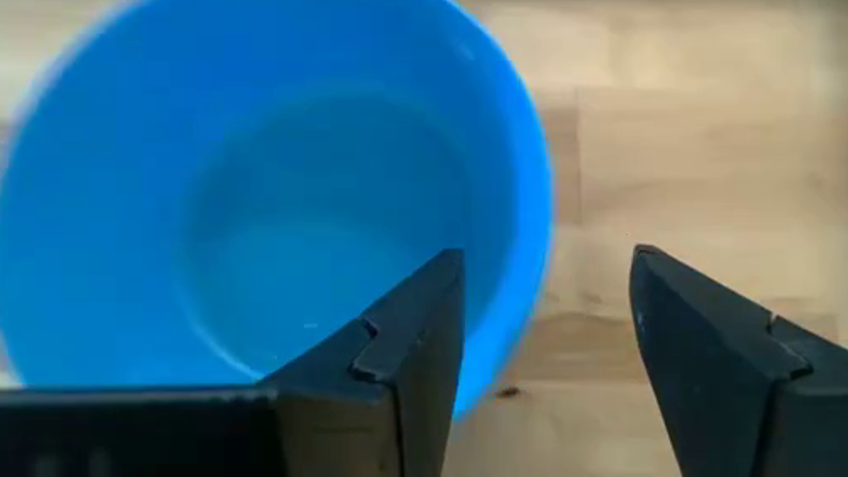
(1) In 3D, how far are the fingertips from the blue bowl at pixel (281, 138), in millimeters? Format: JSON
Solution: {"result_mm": 95}
